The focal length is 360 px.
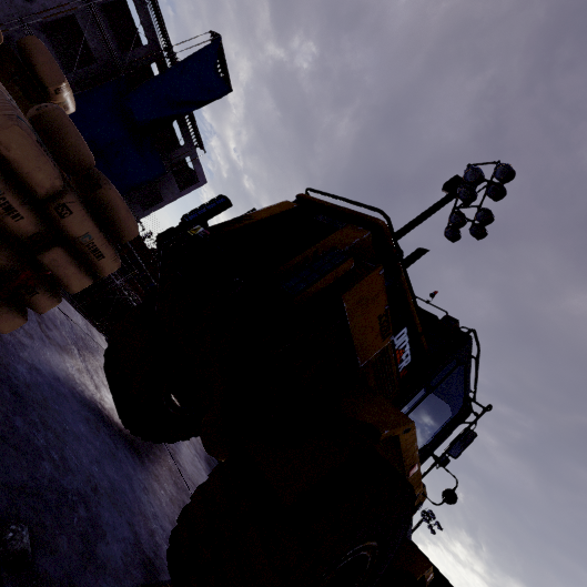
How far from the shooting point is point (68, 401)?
3.27m

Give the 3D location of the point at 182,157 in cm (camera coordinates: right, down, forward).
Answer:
(-1018, -1263, 3227)

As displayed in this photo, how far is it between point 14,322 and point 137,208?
112ft

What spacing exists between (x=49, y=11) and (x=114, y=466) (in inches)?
1141

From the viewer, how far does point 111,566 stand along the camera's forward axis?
2.27 metres

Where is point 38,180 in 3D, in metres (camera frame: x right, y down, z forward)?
(-1.23, -0.55, 1.68)

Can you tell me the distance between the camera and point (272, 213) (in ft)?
11.8

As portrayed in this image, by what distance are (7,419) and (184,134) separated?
33.5m

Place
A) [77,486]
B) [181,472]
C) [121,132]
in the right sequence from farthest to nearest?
[121,132] > [181,472] > [77,486]

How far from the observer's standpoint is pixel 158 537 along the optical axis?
10.5ft

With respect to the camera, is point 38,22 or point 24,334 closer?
point 24,334

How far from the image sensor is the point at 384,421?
2.63 m

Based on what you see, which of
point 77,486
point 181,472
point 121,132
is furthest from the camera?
point 121,132

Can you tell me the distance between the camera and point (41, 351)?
3.44 metres

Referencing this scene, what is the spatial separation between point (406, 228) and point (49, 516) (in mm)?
10488

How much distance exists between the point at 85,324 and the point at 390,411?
5255 mm

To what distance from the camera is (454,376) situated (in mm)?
5527

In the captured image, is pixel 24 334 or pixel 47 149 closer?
pixel 47 149

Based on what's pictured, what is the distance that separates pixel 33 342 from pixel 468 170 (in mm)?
10886

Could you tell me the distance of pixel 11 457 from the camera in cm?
203

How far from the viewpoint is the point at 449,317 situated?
487cm

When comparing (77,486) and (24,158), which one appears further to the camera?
(77,486)

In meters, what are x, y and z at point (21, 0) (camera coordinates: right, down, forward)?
(-15.77, -17.06, 19.97)
